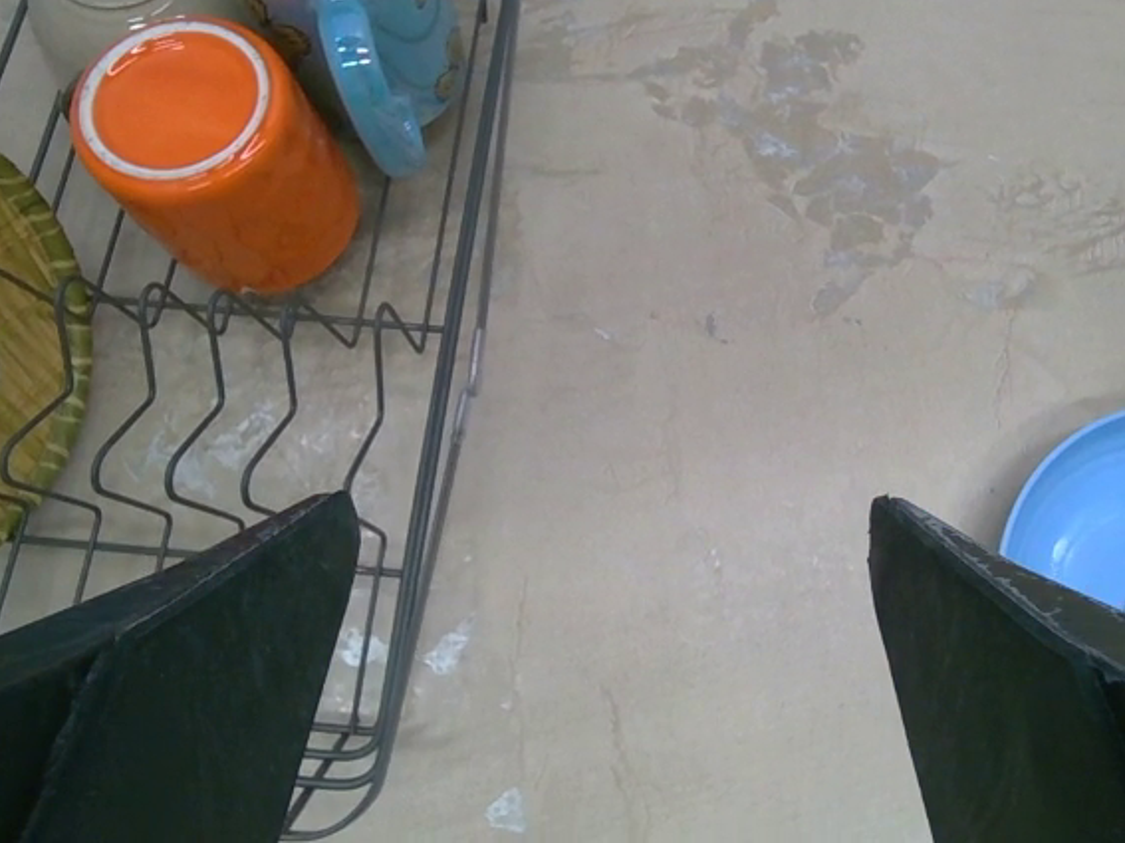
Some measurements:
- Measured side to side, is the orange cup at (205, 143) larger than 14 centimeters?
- No
